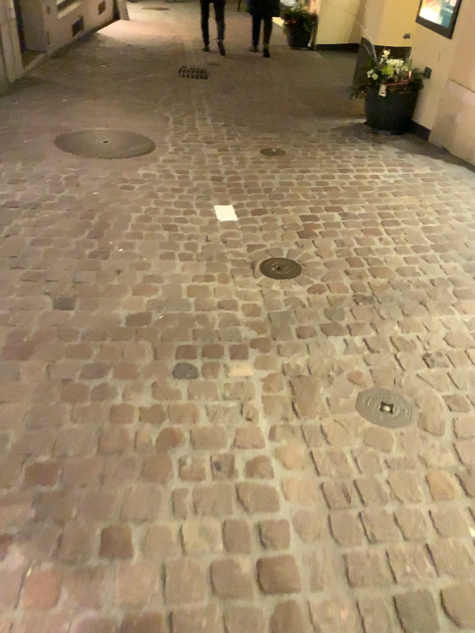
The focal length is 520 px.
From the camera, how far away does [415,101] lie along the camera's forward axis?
14.8 feet

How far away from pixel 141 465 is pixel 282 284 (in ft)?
3.80

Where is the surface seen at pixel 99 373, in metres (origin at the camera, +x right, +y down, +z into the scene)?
(-0.48, 0.22, 1.81)

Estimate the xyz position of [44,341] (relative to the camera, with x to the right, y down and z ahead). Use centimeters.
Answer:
(-71, 12, 193)

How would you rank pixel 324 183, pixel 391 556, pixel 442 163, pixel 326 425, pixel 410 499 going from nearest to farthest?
pixel 391 556, pixel 410 499, pixel 326 425, pixel 324 183, pixel 442 163

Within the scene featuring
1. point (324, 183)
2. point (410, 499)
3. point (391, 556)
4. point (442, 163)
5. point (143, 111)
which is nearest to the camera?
point (391, 556)

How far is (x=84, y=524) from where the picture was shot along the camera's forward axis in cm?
133

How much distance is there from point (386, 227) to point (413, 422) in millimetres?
1500

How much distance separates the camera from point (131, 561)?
1255 mm

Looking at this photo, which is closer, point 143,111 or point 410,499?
point 410,499

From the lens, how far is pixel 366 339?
206cm

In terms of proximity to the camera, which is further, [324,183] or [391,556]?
[324,183]

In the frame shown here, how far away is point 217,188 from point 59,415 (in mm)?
2070

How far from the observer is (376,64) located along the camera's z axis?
4438 mm

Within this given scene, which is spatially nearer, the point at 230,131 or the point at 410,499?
the point at 410,499

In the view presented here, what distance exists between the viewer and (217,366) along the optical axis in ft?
6.22

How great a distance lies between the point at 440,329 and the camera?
213 cm

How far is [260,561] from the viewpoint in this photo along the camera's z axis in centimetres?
128

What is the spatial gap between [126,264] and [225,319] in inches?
23.9

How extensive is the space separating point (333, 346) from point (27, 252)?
1.49 m

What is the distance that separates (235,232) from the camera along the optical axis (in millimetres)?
2803

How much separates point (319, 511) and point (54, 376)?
0.97 metres

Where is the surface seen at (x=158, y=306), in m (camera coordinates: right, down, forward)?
(-0.32, -0.01, 2.17)
